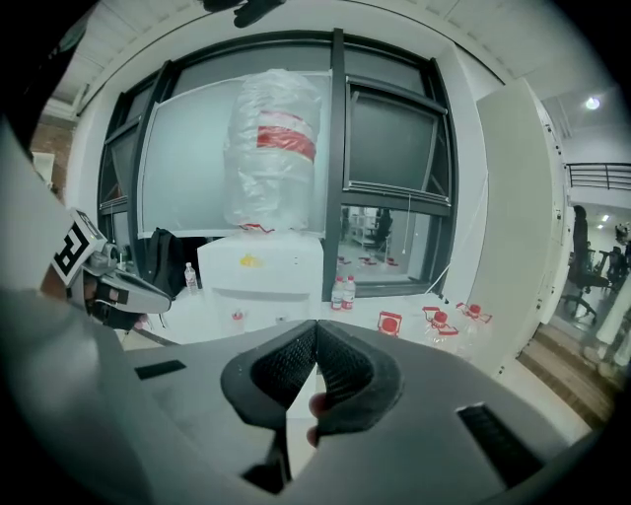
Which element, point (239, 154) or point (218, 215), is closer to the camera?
point (239, 154)

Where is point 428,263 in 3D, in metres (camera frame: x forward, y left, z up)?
(1.125, -0.981, -0.148)

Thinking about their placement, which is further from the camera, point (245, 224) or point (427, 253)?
point (427, 253)

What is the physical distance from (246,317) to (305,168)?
0.425 metres

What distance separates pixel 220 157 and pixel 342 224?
3.157 feet

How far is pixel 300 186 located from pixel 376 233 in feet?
2.910

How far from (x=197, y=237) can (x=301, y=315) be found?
1.056 metres

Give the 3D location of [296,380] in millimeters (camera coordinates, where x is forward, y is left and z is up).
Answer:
(75, 12, -83)

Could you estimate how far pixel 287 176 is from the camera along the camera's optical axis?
313 mm

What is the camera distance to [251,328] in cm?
37.9

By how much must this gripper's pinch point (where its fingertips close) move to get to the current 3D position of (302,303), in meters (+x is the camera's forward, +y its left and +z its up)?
(0.252, 0.028, -0.088)

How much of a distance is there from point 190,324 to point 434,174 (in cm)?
203.6

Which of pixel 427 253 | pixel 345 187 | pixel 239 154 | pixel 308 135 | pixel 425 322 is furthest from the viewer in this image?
pixel 427 253

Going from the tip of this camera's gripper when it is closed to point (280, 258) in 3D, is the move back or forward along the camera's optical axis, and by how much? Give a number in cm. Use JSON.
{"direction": "forward", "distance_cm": 20.2}

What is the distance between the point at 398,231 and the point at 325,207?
2.201 feet

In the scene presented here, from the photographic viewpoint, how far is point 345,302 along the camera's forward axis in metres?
0.793

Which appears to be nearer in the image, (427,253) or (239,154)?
(239,154)

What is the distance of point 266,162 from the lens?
0.291m

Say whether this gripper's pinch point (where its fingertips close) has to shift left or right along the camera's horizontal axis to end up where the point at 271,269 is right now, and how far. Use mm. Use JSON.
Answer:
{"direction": "left", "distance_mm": 88}

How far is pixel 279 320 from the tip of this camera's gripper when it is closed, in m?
0.259

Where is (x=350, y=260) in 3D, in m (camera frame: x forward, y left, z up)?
(1.100, -0.258, -0.105)

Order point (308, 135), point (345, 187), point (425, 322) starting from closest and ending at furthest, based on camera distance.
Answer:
point (308, 135) → point (425, 322) → point (345, 187)

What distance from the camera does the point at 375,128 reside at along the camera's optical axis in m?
0.857

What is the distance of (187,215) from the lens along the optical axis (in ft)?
2.921

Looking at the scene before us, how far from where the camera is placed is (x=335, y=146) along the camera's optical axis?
78.2 centimetres

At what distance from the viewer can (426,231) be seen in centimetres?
113.4

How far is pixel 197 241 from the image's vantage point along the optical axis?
956 millimetres
